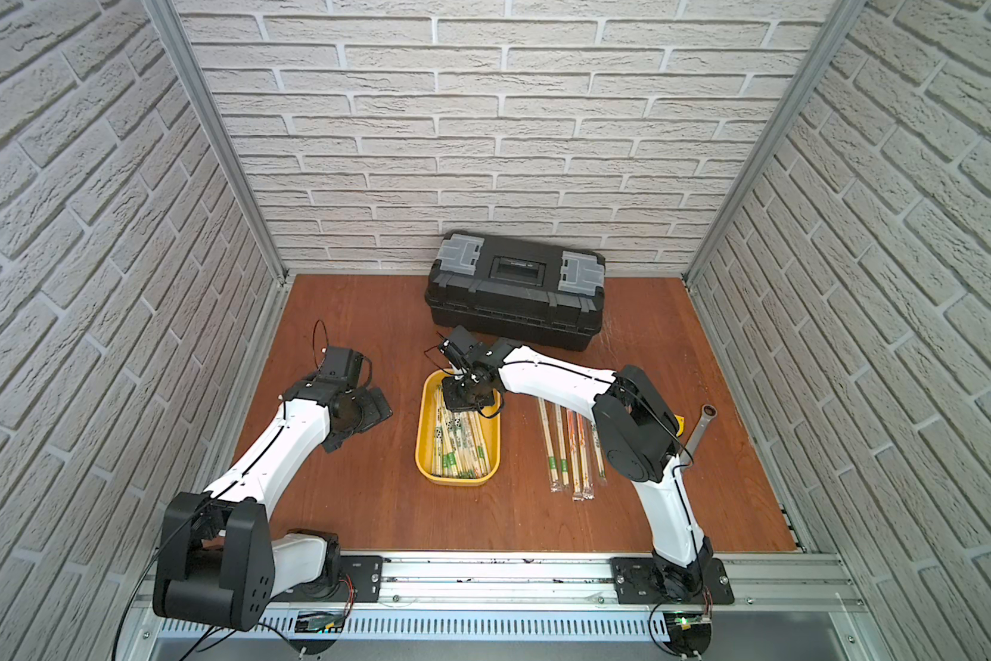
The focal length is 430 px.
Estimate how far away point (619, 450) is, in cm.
53.2
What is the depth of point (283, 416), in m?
0.562
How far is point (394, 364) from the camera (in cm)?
104.4
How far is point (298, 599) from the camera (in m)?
0.735
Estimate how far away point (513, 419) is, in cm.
95.6
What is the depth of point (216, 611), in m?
0.408
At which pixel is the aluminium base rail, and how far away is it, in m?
(336, 611), 0.739 m
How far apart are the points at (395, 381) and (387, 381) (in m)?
0.019
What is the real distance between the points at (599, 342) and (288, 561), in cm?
82.1
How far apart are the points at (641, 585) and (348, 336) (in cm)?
81.1
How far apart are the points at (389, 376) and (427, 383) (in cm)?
13.4
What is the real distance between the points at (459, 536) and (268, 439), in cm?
45.2
